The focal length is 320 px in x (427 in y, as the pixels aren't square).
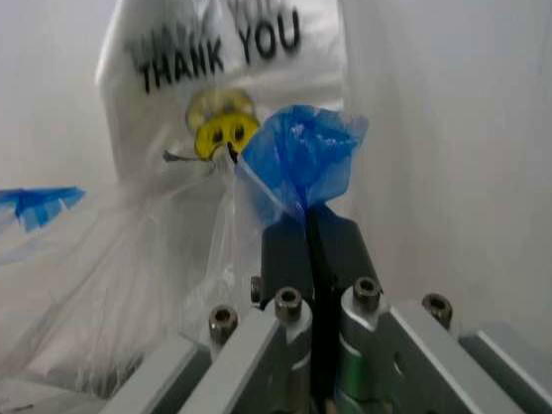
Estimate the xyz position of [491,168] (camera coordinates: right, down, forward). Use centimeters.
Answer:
(27.0, -3.6, 40.8)

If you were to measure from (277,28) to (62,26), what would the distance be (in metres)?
0.325

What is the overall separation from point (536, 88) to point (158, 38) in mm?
452

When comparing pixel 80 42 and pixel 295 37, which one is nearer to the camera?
pixel 295 37

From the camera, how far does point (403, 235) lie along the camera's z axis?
450 mm

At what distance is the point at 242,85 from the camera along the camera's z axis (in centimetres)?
39.0

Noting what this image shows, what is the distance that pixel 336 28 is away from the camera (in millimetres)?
326

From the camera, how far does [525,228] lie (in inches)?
16.58

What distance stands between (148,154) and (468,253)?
17.42 inches

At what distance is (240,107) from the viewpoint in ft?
1.313

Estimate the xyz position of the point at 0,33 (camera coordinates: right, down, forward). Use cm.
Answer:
(-41.0, -19.3, 47.0)

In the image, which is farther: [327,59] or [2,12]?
[2,12]

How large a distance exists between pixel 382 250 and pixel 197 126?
0.288 meters

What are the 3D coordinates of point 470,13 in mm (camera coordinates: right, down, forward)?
(220, -164, 368)

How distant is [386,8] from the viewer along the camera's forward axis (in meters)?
0.380

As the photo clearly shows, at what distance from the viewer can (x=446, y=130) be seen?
40.5 cm

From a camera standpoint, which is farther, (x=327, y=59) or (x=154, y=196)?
(x=154, y=196)

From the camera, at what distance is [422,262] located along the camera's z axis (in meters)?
0.456

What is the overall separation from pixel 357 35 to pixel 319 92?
0.093 meters

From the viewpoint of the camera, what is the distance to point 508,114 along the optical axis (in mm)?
389

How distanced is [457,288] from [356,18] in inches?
12.18
